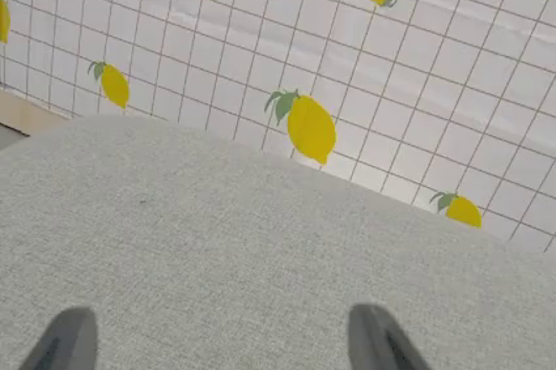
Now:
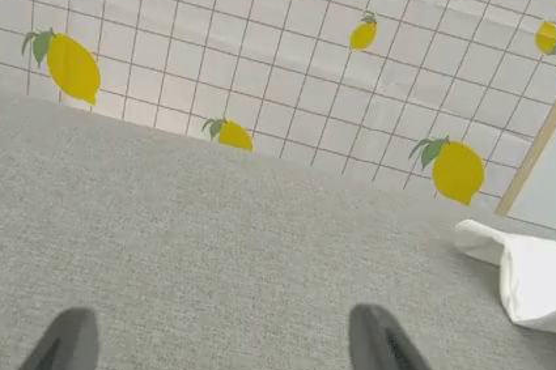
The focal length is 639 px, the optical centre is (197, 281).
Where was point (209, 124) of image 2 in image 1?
[439, 197]
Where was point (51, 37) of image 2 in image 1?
[295, 98]
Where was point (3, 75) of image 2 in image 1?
[242, 128]
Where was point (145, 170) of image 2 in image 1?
[438, 263]
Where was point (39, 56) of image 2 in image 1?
[280, 115]
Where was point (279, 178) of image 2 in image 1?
out of view
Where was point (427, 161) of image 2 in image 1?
out of view
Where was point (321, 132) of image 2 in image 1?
out of view
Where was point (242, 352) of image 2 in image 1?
out of view
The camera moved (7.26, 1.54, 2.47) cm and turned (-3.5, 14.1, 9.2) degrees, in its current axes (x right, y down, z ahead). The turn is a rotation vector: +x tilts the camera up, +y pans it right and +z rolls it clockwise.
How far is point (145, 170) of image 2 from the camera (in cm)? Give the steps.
Same point in image 1: (438, 263)
Lens distortion: small
With the camera's turn undone = (438, 263) rotated by (3.5, -14.1, -9.2) degrees = (263, 202)
Parallax in x = 263 - 145 = 118 px
Pixels from centre = 263 - 197 = 66 px
Depth = (focal length × move right - pixels from centre × move ahead) / parallax = (639 × 7.26 - 66 × 2.47) / 118 = (4639.14 - 163.02) / 118 = 4476.12 / 118 = 37.9 cm
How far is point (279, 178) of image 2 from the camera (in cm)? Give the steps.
Same point in image 1: out of view, so can't triangulate
Depth ≈ 40.8 cm
